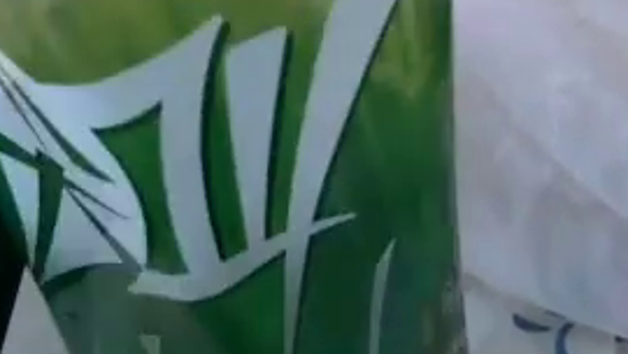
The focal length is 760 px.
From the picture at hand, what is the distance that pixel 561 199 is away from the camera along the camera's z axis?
6.90 inches

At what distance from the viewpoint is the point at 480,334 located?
0.578ft

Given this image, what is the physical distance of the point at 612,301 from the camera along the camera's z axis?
172 mm

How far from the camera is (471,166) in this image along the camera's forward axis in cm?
18.1

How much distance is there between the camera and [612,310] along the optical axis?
0.565ft
